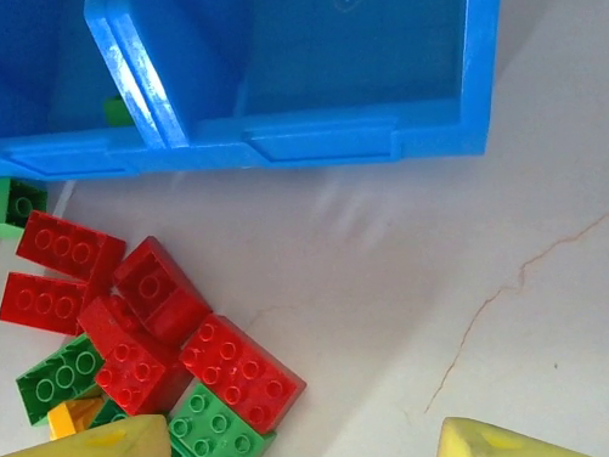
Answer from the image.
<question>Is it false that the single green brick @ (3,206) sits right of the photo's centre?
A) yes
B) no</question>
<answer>A</answer>
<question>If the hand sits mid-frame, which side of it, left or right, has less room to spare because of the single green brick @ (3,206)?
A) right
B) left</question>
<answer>B</answer>
